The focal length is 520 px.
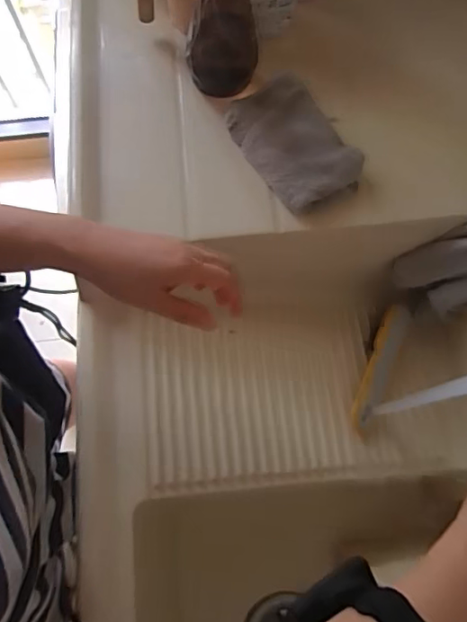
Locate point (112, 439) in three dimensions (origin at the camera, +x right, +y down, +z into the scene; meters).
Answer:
(-0.125, 0.130, 0.559)

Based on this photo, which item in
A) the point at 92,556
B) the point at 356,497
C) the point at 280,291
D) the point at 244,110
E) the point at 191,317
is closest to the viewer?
the point at 191,317

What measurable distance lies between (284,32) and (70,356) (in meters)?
0.645

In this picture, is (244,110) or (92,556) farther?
(244,110)

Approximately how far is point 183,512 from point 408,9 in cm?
69.8

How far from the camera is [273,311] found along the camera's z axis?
64.3cm

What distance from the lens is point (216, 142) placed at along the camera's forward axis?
62.1 centimetres

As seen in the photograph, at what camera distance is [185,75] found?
0.632m

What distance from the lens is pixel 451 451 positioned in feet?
2.083

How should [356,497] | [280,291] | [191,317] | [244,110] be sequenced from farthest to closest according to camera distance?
1. [356,497]
2. [280,291]
3. [244,110]
4. [191,317]

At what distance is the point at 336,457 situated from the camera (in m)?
0.608

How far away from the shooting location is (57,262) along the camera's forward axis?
0.405m

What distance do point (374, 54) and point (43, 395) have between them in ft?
1.808

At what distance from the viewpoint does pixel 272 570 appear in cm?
67.5

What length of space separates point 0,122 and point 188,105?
105.7 cm

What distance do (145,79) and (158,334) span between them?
1.323 feet

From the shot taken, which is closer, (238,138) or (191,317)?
(191,317)

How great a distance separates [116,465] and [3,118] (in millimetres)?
1332

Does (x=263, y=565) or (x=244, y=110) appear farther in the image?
(x=263, y=565)

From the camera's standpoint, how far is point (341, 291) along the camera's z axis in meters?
0.640

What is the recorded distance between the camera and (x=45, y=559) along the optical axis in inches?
19.73

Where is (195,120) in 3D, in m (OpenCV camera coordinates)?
(-0.048, -0.242, 0.637)

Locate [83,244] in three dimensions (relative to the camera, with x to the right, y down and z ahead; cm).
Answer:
(-11.6, -5.2, 39.9)
